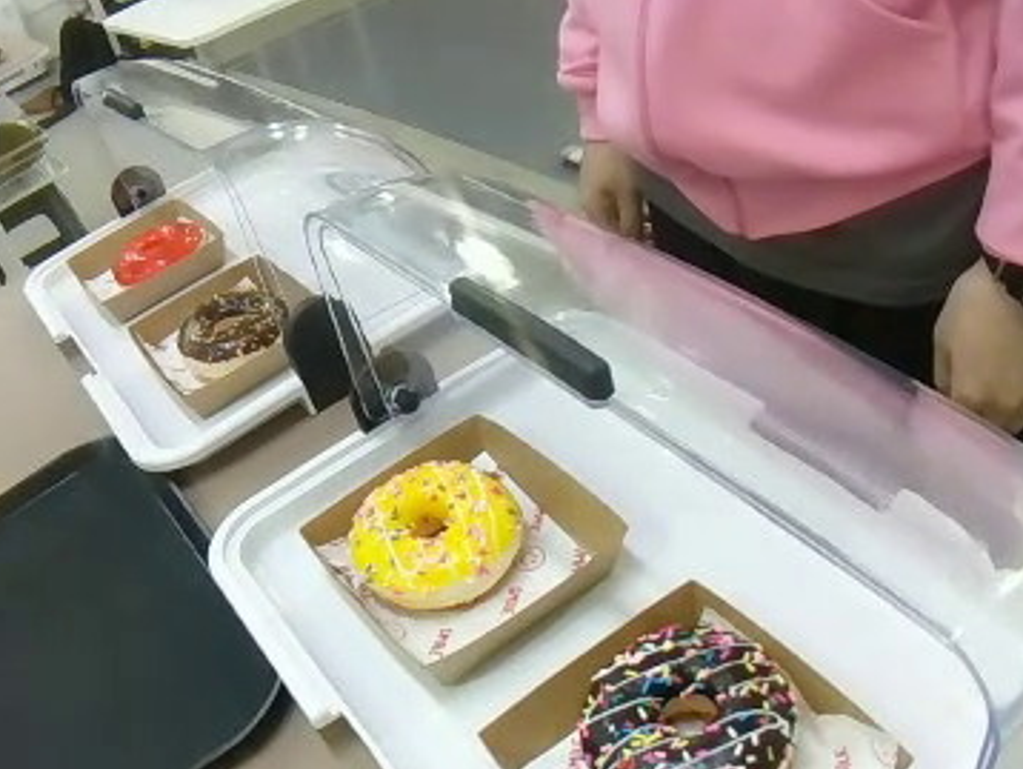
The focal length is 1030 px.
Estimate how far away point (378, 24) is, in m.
3.339
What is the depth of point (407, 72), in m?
3.116
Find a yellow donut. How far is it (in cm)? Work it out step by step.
Pixel: (435, 533)
Edge pixels: (366, 583), (507, 490)
Apparent size = √((507 - 366)² + (583 - 490)²) = 169 px
True size ≈ 9.1 cm
Distance = focal length × true size / apparent size = 1030 × 9.1 / 169 = 55.5 cm
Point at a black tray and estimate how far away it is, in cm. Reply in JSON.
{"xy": [61, 673], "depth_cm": 60.6}
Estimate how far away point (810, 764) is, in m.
0.416
